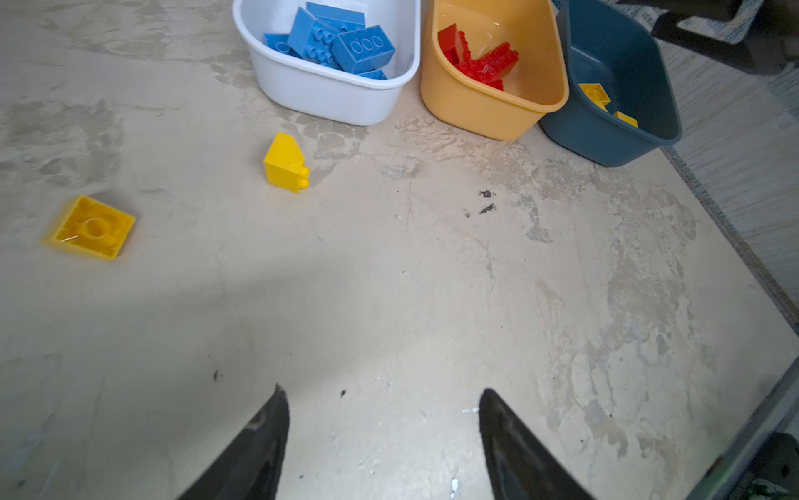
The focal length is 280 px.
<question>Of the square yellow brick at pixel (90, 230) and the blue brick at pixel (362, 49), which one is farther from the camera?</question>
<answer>the blue brick</answer>
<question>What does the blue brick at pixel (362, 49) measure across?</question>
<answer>0.043 m</answer>
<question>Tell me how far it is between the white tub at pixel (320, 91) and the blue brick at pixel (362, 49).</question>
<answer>0.075 m</answer>
